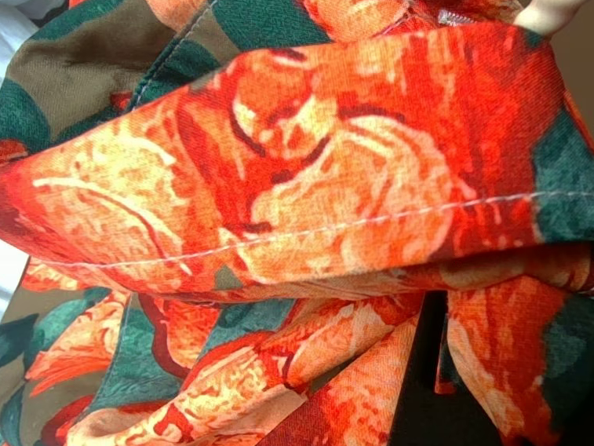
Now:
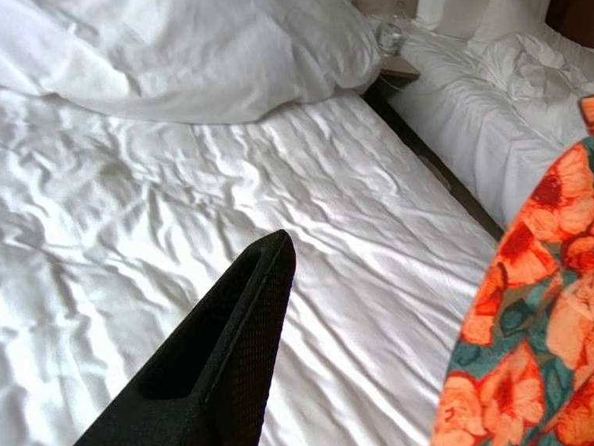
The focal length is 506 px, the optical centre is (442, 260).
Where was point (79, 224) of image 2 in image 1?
out of view
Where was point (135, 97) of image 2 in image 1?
out of view
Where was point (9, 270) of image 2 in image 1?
out of view
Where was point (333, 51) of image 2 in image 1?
out of view
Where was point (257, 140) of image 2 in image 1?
out of view
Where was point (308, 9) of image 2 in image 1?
out of view
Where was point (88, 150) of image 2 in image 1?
out of view
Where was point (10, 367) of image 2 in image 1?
out of view
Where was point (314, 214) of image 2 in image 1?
out of view
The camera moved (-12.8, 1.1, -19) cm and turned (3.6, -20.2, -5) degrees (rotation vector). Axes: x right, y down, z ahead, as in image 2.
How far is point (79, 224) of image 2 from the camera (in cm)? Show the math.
Match in image 1: out of view, so can't triangulate
Depth ≈ 61.1 cm
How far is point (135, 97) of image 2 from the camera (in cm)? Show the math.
Match in image 1: out of view, so can't triangulate
Depth ≈ 78.0 cm
